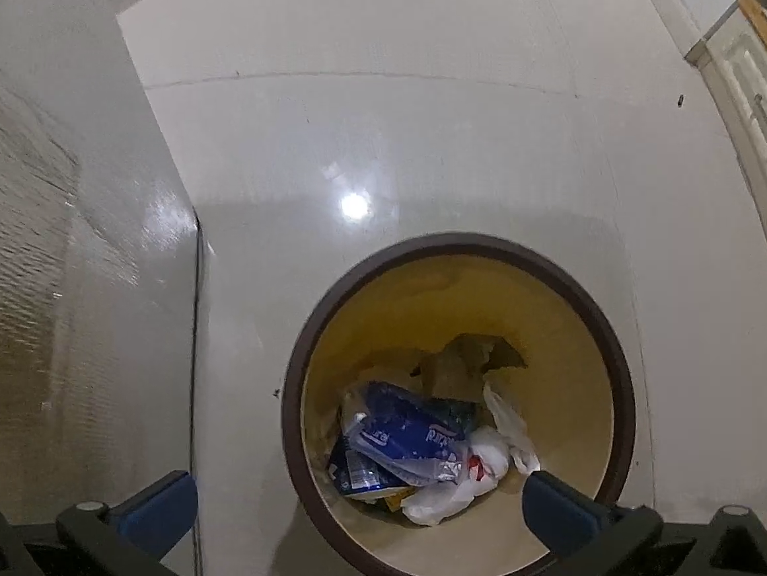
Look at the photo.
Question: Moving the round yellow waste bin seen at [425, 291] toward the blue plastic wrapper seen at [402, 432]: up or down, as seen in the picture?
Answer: down

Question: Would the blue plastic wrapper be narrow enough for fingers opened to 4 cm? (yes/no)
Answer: No

